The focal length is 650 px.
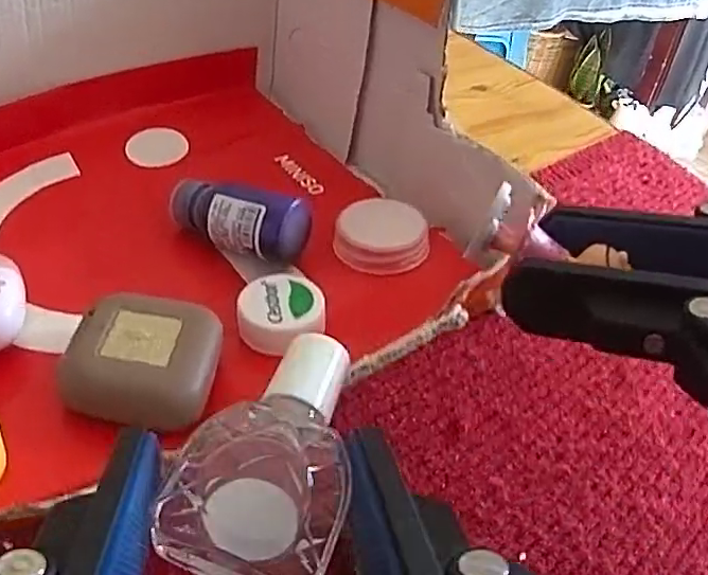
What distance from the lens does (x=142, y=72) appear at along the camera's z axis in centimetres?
31.1

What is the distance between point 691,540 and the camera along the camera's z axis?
20.1 cm

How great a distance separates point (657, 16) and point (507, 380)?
4.473 feet

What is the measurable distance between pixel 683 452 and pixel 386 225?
0.153m

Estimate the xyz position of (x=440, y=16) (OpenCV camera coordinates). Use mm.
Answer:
(37, -108, 244)

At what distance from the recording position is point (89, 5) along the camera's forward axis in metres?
0.272

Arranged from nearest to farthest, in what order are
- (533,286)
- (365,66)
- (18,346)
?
1. (533,286)
2. (18,346)
3. (365,66)

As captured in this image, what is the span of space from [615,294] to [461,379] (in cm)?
9.1

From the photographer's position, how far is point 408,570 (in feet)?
0.258

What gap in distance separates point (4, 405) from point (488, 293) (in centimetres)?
17.0

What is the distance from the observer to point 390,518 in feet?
0.293

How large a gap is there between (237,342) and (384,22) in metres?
0.157

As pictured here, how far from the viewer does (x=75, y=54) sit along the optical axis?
28.2 centimetres

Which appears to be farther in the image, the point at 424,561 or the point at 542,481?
the point at 542,481

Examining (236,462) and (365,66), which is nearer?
(236,462)

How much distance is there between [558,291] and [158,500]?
0.355 feet

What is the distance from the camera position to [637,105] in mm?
1594

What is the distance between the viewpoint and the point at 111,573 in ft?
0.248

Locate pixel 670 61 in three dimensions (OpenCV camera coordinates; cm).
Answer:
(86.3, -58.4, 151.3)

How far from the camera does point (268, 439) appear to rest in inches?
4.43

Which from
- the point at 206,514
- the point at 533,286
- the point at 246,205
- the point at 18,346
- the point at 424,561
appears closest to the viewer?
the point at 424,561

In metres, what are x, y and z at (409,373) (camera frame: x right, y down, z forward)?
(0.021, 0.031, 0.235)

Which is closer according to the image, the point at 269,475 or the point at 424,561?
the point at 424,561
